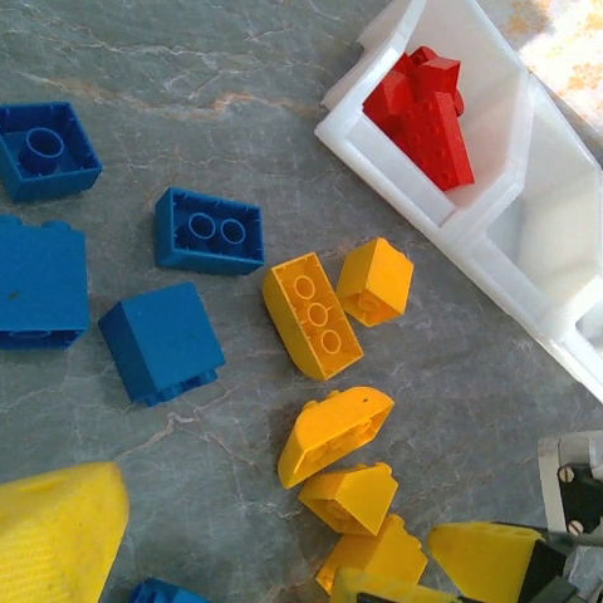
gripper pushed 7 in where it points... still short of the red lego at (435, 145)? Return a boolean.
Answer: true
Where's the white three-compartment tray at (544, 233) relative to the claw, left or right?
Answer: right
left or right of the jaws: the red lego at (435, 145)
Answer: right
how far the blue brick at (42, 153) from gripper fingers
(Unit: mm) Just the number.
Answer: 197
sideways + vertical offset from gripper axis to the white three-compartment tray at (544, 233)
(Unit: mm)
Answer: right 166, down 69
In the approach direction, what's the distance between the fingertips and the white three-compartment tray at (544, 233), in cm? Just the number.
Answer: 37.4
